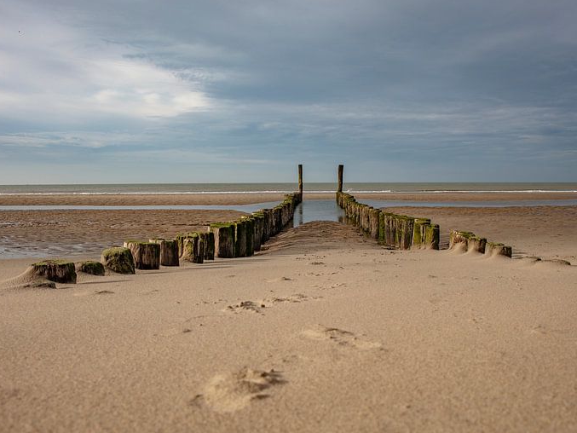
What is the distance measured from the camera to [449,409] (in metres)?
2.16

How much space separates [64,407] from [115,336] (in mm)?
1010

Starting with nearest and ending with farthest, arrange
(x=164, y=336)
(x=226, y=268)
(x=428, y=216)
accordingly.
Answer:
(x=164, y=336), (x=226, y=268), (x=428, y=216)

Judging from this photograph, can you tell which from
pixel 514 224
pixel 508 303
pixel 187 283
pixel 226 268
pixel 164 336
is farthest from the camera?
pixel 514 224

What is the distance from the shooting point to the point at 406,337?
10.2 feet

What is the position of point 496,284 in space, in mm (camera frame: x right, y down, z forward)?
(2106, 687, 4738)

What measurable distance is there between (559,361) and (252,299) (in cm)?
252

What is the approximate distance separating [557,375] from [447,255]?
5348mm

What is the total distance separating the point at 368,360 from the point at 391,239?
9.51m

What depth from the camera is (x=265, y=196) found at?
145 ft

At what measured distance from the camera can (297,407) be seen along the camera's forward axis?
222 centimetres

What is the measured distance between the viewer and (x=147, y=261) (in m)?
6.38

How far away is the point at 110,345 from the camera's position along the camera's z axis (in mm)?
3063

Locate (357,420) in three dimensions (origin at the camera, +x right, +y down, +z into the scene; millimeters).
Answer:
(307, 907, 2094)

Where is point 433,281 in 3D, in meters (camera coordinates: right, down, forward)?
(1.53, 0.69, 4.96)

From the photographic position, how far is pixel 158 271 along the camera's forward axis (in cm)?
628

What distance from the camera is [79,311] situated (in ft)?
12.7

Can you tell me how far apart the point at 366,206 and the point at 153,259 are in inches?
452

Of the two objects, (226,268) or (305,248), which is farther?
(305,248)

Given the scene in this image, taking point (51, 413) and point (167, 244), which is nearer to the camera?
point (51, 413)

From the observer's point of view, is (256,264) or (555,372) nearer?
(555,372)

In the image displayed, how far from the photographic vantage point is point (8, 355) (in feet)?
9.40

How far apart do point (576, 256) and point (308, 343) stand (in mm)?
6701
